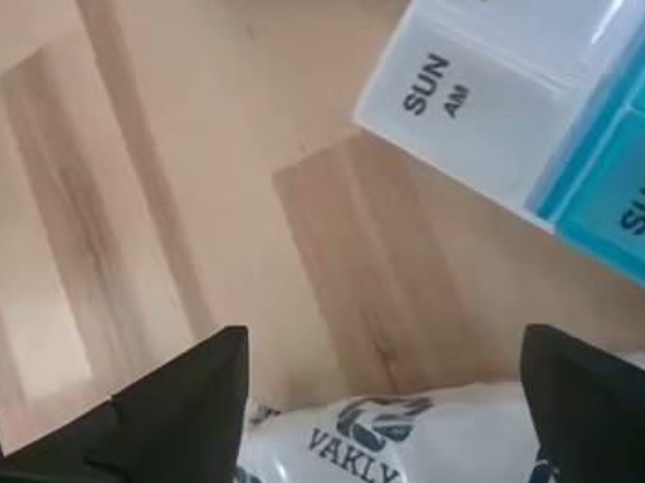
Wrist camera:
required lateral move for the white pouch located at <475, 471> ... right
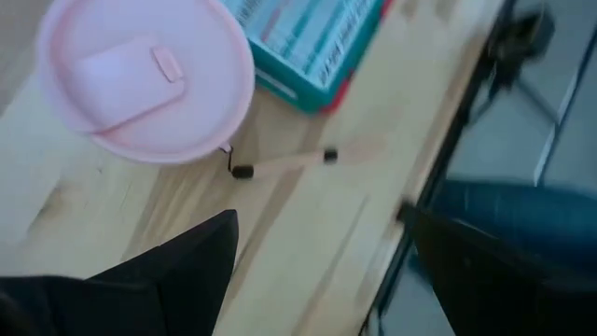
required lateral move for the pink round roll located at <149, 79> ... left
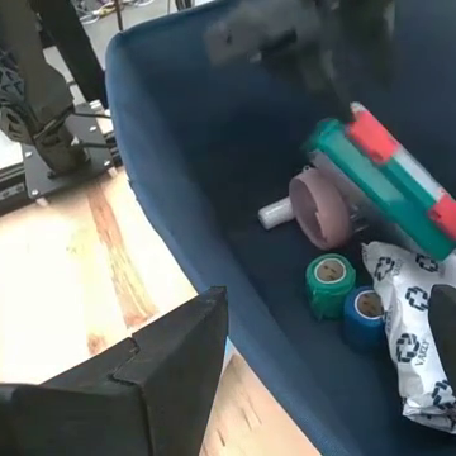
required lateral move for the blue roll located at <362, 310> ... right
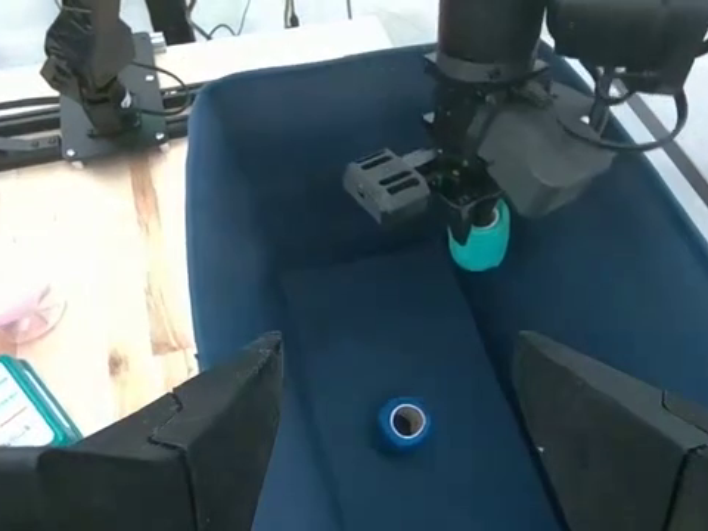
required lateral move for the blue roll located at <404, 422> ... right
